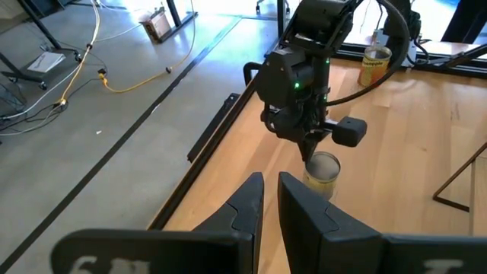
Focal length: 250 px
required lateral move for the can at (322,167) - Right
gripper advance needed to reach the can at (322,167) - 32.5 cm
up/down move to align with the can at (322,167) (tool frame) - Down: 15.5 cm
